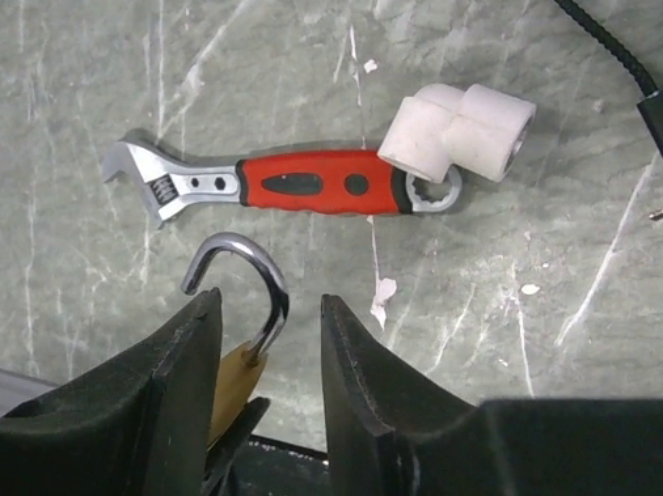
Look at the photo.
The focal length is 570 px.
From this vantage point, how far off is the red-handled wrench? Roughly is fine. Don't use digits.
Answer: twelve inches
What's the minimum gripper opening that fits around the white elbow fitting? Roughly is fine. Don't use digits.
Answer: two inches
Range to the white elbow fitting? Roughly is fine. Don't use digits.
Answer: ten inches
